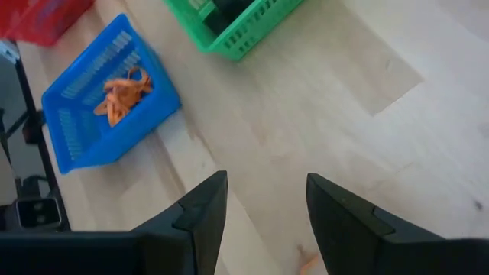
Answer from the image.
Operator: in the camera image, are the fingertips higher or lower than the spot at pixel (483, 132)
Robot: Lower.
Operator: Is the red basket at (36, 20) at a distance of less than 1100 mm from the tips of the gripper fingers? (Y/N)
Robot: Y.
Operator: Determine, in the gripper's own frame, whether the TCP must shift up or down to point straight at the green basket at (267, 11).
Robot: up
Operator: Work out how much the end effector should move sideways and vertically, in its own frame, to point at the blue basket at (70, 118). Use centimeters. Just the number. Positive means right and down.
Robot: (-23.0, 2.8)
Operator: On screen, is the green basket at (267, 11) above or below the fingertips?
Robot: Above.
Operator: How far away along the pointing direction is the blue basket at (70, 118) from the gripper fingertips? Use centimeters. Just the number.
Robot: 20.1
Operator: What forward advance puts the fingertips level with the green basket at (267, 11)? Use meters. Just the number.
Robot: 0.147
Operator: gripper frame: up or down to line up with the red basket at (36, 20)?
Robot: up
